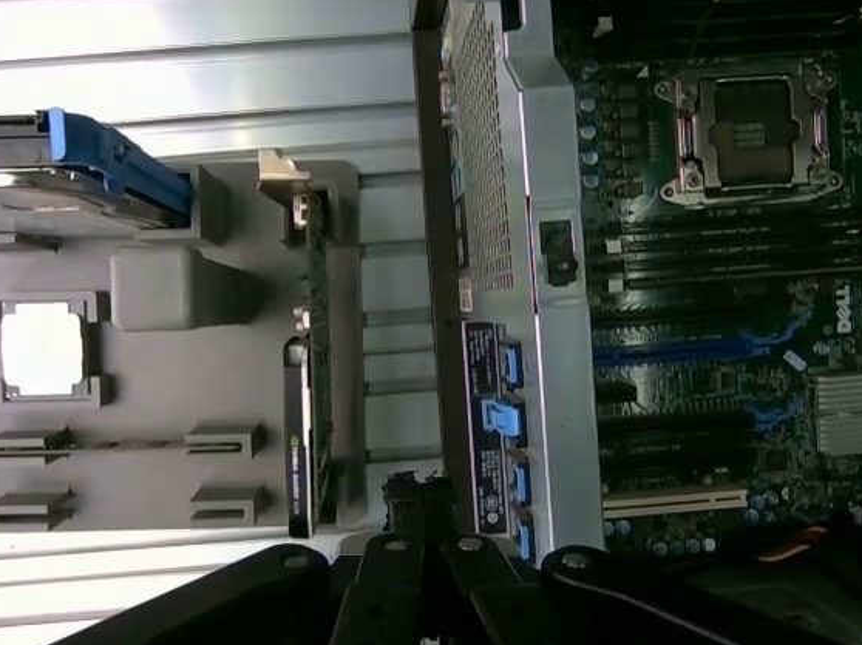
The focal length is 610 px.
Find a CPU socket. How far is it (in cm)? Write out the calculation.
Pixel: (750, 122)
Endpoints: (675, 138), (826, 129)
Apparent size = sqrt((826 - 675)**2 + (138 - 129)**2) = 151 px
Real size ~ 8.3 cm
Distance = focal length * real size / apparent size = 610 * 8.3 / 151 = 33.5 cm
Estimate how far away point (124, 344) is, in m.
0.344
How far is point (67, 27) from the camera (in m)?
0.345
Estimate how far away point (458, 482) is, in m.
0.340
